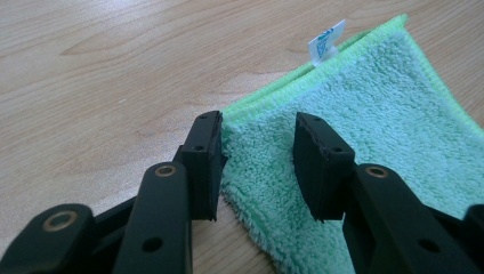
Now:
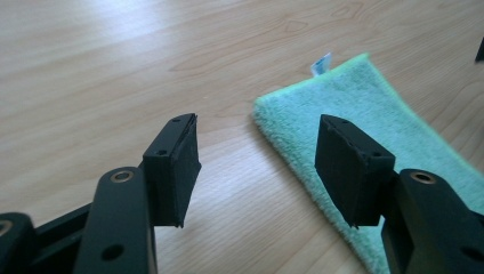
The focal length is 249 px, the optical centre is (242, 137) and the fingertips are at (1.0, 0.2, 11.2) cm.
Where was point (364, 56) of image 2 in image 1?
[400, 22]
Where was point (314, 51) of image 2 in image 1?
[309, 13]
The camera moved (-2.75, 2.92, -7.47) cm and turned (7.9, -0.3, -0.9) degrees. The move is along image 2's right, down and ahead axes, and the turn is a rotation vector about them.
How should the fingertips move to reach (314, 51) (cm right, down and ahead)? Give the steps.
Match in image 1: (309, 13)
Lens distortion: small
Corrected for the turn = (309, 13) rotated by (-7.9, 0.3, 0.9) degrees = (308, 54)
Parallax in x = 308 − 314 = -6 px, too small to triangulate
Depth by eye ≈ 24.0 cm
Right of the camera = (x − centre x) × depth ÷ focal length = (314 − 242) × 24.0 ÷ 249 = 6.9 cm
Down from the camera = (y − centre y) × depth ÷ focal length = (51 − 137) × 24.0 ÷ 249 = -8.3 cm
Offset = (right, down, depth) − fingertips = (6.9, -8.3, 24.0) − (1.0, 0.2, 11.2) = (5.9, -8.5, 12.8) cm
Between the fingers? no
